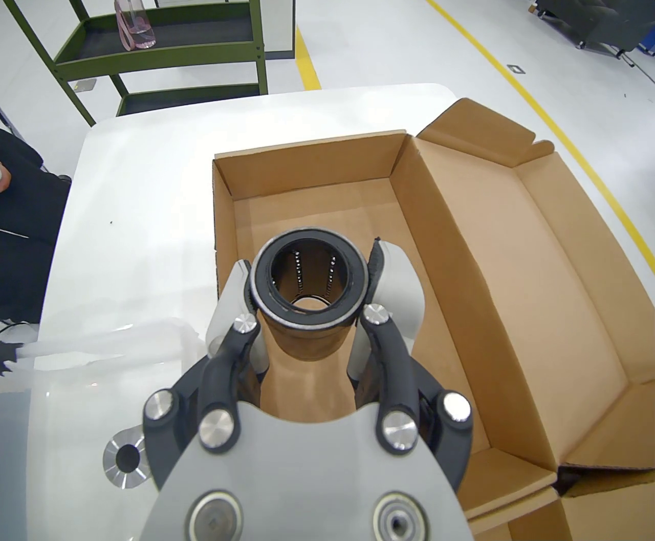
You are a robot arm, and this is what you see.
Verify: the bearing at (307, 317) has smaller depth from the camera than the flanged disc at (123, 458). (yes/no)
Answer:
Yes
